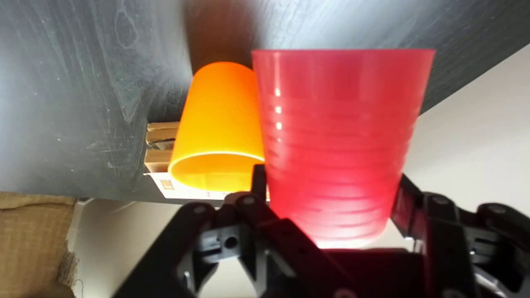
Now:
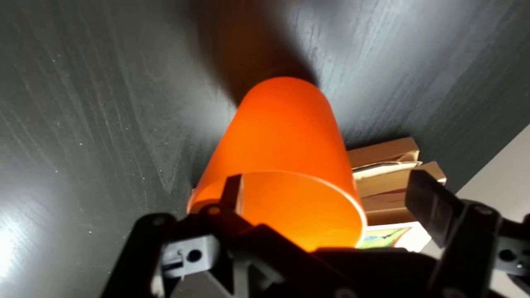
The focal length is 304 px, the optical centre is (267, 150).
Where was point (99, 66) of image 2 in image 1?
[80, 31]
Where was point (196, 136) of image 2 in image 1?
[154, 89]
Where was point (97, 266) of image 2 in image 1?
[62, 164]
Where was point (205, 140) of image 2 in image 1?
[162, 92]
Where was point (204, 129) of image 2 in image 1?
[161, 86]
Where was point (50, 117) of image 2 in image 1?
[34, 57]
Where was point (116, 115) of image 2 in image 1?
[90, 65]
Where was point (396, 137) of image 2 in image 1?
hidden
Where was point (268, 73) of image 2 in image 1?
[215, 59]
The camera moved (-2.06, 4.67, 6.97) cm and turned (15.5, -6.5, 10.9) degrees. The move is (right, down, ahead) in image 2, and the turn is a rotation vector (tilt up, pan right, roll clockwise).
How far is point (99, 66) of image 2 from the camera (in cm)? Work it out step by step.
In image 1: (80, 31)
Lens distortion: small
Without the rotation = (80, 31) rotated by (-15.5, 6.5, -10.9) degrees = (123, 152)
Shift in y = 152 − 66 = 86 px
Pixels from centre = 152 − 150 = 2 px
Depth = (focal length × move down − pixels from centre × move ahead) / shift = (304 × 4.67 − 2 × 6.97) / 86 = (1419.68 − 13.94) / 86 = 1405.74 / 86 = 16.3 cm
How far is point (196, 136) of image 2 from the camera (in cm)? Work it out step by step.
In image 1: (154, 89)
Lens distortion: small
Without the rotation = (154, 89) rotated by (-15.5, 6.5, -10.9) degrees = (191, 191)
Shift in y = 191 − 136 = 55 px
Pixels from centre = 191 − 150 = 41 px
Depth = (focal length × move down − pixels from centre × move ahead) / shift = (304 × 4.67 − 41 × 6.97) / 55 = (1419.68 − 285.77) / 55 = 1133.91 / 55 = 20.6 cm
